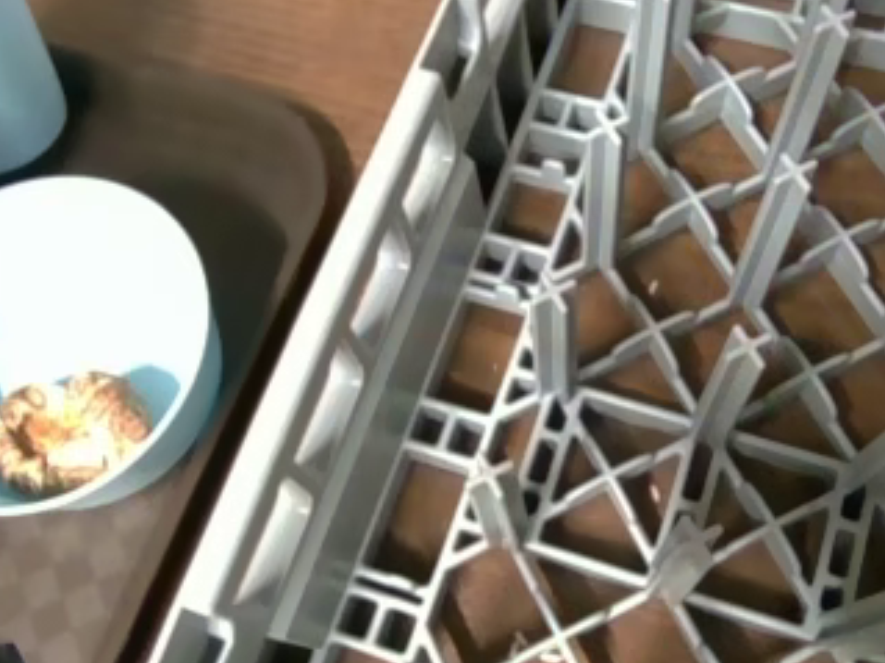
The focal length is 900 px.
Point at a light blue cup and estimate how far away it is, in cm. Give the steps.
Location: (48, 287)
Edges: (38, 181), (38, 511)
Size in the image = 511 − 181 = 330 px
True size ≈ 11.3 cm
Depth = focal length × true size / size in the image = 900 × 11.3 / 330 = 30.8 cm
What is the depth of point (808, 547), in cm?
28.6
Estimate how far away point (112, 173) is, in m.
0.370
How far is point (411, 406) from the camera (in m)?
0.304
